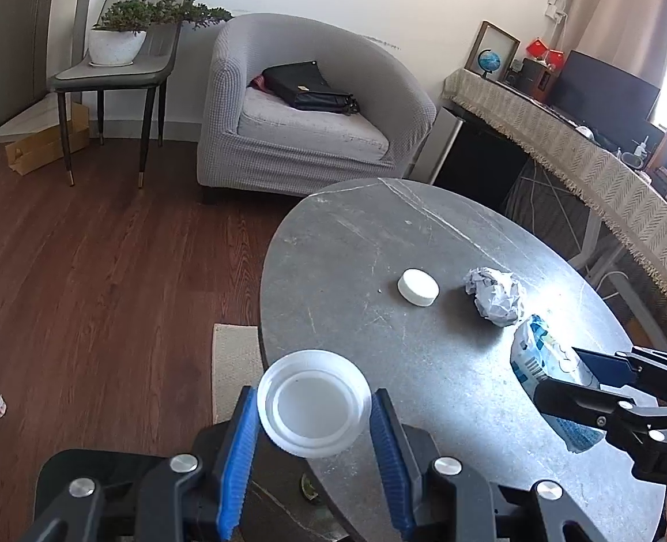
- Need the farther of the round grey marble table at (375, 249) and the grey armchair at (311, 116) from the camera.
A: the round grey marble table
B: the grey armchair
- B
- Need the farther of the white plastic lid at (314, 403) and the rug at (233, 364) from the camera.
A: the rug
B: the white plastic lid
- A
- Need the farther of the snack bag at (545, 358) and pixel (215, 53) from the camera.
A: the snack bag at (545, 358)
B: pixel (215, 53)
- B
- Need the farther of pixel (51, 485) and pixel (147, 209) from the camera.
A: pixel (147, 209)
B: pixel (51, 485)
- A
